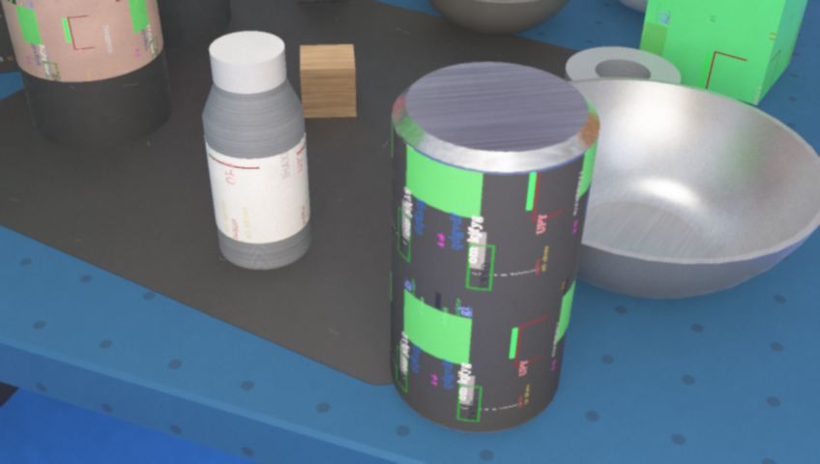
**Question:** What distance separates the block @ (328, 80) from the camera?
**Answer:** ~20.2 in

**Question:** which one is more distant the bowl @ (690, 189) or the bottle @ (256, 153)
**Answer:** The bowl

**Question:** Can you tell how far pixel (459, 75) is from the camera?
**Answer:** ~12.1 in

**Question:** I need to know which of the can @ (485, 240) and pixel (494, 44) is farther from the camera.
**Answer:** Pixel (494, 44)

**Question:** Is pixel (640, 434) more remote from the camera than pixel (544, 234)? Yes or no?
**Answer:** Yes

